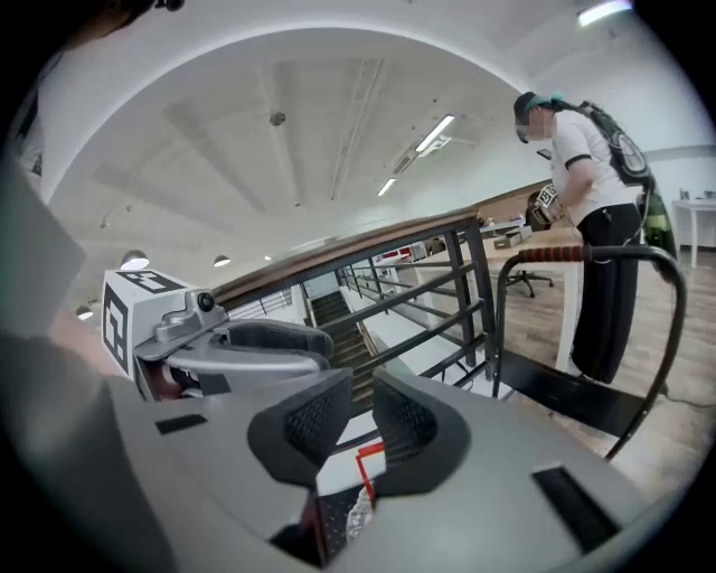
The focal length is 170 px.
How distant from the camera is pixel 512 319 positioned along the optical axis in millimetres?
1281

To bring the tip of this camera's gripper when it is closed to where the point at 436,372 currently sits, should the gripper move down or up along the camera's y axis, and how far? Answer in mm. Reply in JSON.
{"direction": "down", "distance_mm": 295}

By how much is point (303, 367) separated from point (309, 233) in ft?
22.49

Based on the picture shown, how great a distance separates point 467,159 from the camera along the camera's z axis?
327.9 centimetres

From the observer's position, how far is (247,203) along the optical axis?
427.6 cm

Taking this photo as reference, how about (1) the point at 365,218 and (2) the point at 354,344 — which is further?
(1) the point at 365,218

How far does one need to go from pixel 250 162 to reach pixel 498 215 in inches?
229.75

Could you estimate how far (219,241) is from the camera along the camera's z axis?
5.12m

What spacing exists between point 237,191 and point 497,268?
210.56 inches

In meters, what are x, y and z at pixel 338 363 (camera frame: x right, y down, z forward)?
(-0.621, 2.104, 4.559)

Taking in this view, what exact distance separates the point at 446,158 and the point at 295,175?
4.22 meters

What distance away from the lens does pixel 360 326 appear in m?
4.92

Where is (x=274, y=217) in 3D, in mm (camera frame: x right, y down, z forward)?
(-3157, -2629, 5595)

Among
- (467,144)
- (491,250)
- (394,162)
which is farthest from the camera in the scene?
(394,162)

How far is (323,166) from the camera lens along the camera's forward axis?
12.722 ft

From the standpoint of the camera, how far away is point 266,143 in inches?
95.69

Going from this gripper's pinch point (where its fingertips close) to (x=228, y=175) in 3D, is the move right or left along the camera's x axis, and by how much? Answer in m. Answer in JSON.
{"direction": "left", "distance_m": 2.936}

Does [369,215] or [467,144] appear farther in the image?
[369,215]

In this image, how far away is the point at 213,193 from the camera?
10.008 feet

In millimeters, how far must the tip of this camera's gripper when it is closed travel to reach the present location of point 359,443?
776

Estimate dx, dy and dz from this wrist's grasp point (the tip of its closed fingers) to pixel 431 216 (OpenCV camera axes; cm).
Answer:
(26.0, -31.2, 44.6)

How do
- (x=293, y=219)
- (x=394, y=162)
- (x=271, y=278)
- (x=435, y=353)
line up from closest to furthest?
1. (x=271, y=278)
2. (x=435, y=353)
3. (x=394, y=162)
4. (x=293, y=219)

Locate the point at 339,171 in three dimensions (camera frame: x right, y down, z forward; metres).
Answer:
(-0.574, -3.234, 4.117)

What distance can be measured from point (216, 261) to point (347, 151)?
4.82m

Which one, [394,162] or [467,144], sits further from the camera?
[394,162]

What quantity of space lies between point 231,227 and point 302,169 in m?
3.61

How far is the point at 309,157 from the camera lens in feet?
10.85
